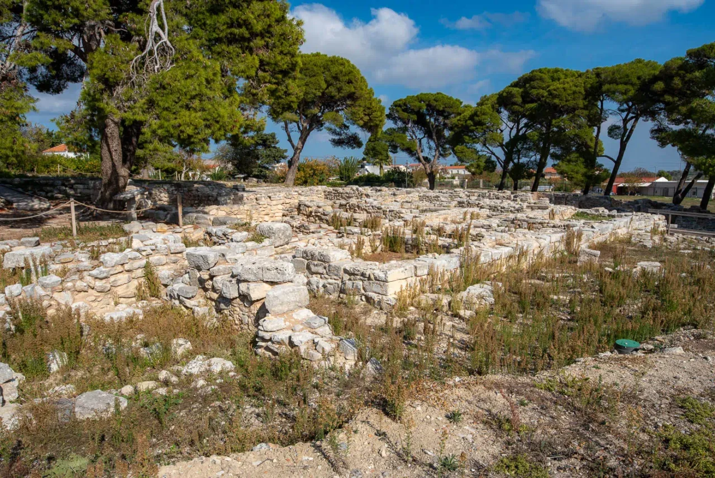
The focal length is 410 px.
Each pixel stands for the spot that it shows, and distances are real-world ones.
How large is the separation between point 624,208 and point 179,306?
67.9ft

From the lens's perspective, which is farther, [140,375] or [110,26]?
[110,26]

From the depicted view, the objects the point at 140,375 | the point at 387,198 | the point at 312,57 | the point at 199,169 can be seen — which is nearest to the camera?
the point at 140,375

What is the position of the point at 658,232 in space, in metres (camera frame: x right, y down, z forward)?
(10.50, -0.23, 14.31)

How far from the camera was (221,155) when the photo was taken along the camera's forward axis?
116ft

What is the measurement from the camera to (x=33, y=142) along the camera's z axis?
9.75 meters

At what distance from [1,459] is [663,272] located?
33.7 feet

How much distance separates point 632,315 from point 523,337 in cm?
253

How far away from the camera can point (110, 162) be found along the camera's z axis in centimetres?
1273

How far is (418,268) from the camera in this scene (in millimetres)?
7211

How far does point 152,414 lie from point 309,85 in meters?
24.8

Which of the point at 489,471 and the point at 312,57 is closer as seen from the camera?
the point at 489,471

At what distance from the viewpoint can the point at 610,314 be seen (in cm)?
624

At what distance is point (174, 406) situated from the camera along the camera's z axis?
4020 millimetres

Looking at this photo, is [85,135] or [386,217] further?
[386,217]

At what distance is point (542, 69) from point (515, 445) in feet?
94.8

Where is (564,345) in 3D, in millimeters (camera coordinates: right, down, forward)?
(2480, 1272, 4922)

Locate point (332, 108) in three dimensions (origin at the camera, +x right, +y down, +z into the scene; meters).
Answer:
(-1.75, -9.02, 28.36)

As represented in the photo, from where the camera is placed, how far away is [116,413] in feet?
12.2

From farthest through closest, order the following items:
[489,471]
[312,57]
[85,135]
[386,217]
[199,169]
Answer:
1. [199,169]
2. [312,57]
3. [386,217]
4. [85,135]
5. [489,471]

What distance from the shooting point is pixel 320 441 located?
3420 mm

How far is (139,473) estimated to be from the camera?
293cm

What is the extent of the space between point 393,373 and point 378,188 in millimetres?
21090
